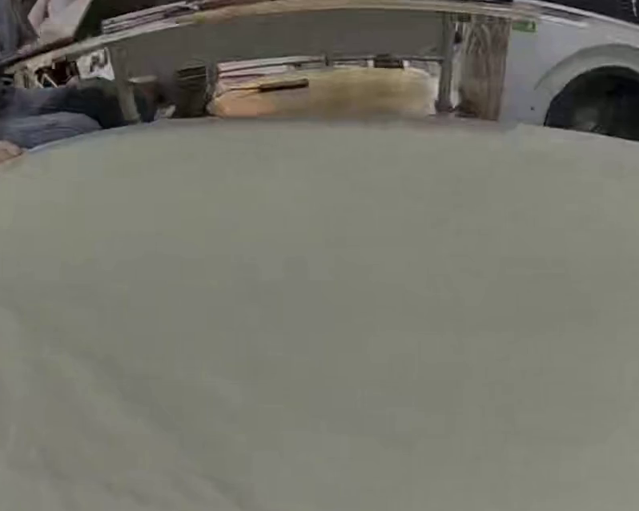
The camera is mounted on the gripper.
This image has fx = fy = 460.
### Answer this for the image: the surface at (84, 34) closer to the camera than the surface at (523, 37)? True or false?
true

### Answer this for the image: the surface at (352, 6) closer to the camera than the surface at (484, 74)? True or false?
true

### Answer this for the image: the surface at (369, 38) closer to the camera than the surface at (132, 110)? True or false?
true

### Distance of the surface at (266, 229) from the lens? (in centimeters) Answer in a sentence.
The depth at the surface at (266, 229) is 37.7 cm.

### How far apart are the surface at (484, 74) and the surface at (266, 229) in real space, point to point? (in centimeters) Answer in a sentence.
distance from the surface at (484, 74) to the surface at (266, 229) is roughly 79.6 cm

